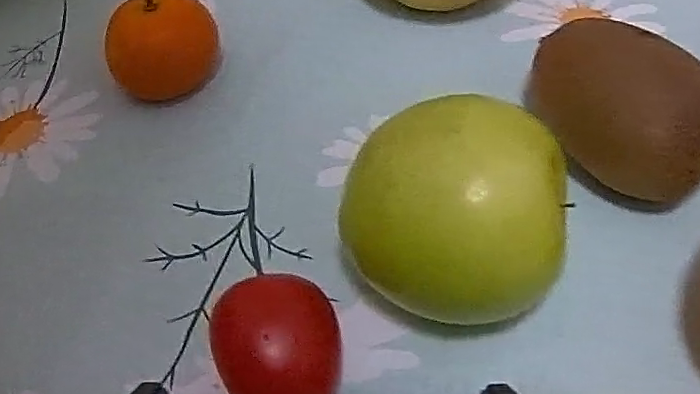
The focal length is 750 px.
Setting something down next to the cherry tomato @ [272, 326] but not between the cherry tomato @ [272, 326] and the kiwi, which side of the cherry tomato @ [272, 326] should it go, left or right?
Answer: left
Which sideways nudge to the cherry tomato @ [272, 326] is the risky one with the kiwi nearby, left or right from the camera's view?
Answer: right
Treating the picture as a map oriented with south at the top, which is further south: the kiwi or the cherry tomato @ [272, 326]?
Answer: the kiwi
